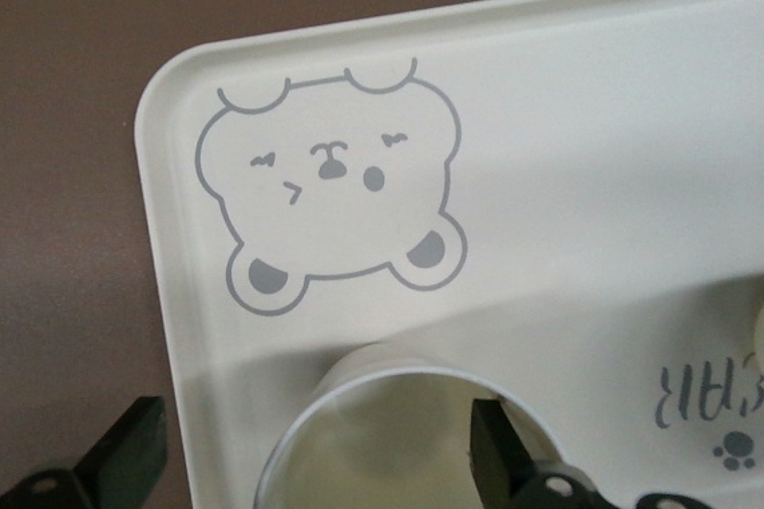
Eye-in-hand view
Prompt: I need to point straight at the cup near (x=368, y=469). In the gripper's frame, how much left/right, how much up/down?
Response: right 1.7 cm, down 3.3 cm

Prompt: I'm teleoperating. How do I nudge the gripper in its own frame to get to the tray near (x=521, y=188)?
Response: right 7.7 cm, up 7.5 cm, forward 4.6 cm

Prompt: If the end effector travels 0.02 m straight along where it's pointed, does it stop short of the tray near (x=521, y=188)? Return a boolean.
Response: true

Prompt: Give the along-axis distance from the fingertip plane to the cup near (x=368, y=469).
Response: 3.3 cm

